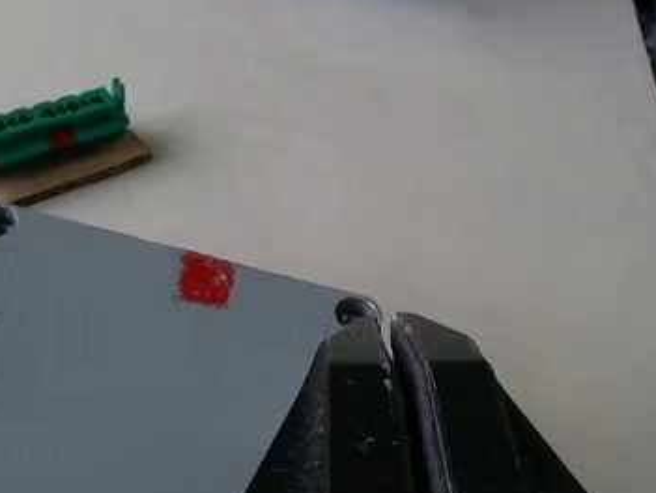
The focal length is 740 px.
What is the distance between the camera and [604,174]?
0.257 metres

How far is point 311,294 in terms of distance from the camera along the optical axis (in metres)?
0.135

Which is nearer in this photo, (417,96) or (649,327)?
(649,327)

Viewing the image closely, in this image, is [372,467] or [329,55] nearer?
[372,467]

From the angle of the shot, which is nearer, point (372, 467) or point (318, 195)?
point (372, 467)

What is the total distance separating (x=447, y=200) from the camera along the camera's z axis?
0.769 feet

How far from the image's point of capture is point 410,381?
0.079 m

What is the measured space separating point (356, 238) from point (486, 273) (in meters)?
0.040

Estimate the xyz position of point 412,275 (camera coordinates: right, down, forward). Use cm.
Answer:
(2.4, 0.9, 21.3)

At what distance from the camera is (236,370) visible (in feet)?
0.401

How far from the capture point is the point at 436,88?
0.267 metres

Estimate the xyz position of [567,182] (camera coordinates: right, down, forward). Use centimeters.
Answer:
(8.1, -2.2, 25.1)

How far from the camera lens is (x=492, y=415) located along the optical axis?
69mm

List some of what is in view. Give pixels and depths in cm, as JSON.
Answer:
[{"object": "flat lid", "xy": [77, 432], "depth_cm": 11.0}]

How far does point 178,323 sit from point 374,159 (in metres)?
0.127

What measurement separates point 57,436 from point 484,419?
0.228ft

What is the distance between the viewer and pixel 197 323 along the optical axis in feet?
0.415

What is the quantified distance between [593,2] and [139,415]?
28.7 cm
